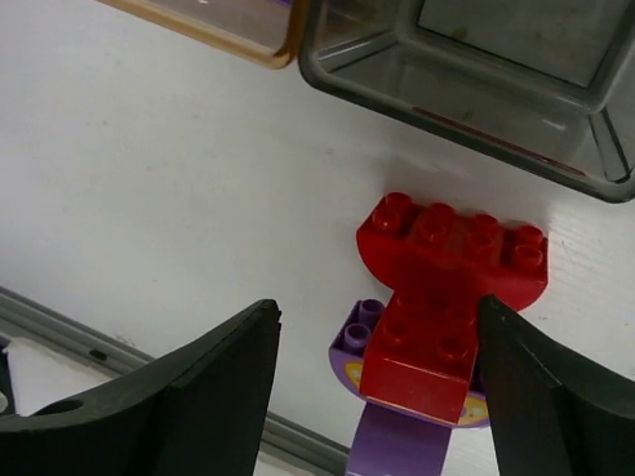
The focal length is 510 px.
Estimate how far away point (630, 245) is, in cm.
17.8
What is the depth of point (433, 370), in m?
0.145
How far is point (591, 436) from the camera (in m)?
0.061
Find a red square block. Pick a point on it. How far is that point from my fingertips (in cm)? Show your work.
Where the fingertips would meet: pixel (377, 308), depth ≈ 14.9 cm
Red square block: pixel (422, 348), depth ≈ 15.0 cm
Ahead = object depth − fingertip depth = 15.0 − 14.9 = 0.1 cm
Right of the fingertips ≈ 1.3 cm
Down from the fingertips ≈ 1.2 cm
Total distance = √(ahead² + right² + down²) = √(0.1² + 1.3² + 1.2²) = 1.8 cm
